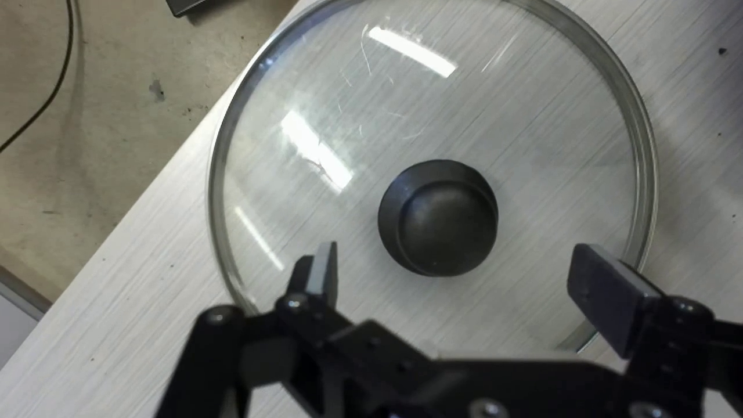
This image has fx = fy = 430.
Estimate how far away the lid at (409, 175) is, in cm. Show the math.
Real span ≈ 25.2 cm
Opposite edges: (210, 175), (655, 175)
Span in pixels = 655 - 210 = 445 px
Distance from the camera = focal length × real span / span in pixels = 430 × 25.2 / 445 = 24.4 cm
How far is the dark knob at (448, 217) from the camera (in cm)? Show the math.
Real span ≈ 5.5 cm
Opposite edges: (378, 217), (497, 217)
Span in pixels = 497 - 378 = 119 px
Distance from the camera = focal length × real span / span in pixels = 430 × 5.5 / 119 = 19.9 cm
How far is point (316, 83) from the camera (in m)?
0.237
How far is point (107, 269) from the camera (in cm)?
25.4
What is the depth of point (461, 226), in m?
0.186
